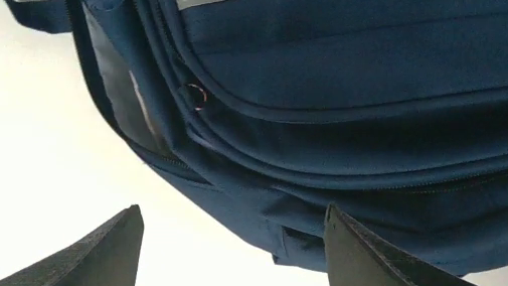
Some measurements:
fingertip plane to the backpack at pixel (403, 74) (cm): 6
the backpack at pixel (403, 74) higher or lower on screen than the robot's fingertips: higher
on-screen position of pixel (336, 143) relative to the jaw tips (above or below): above
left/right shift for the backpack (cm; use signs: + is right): 7
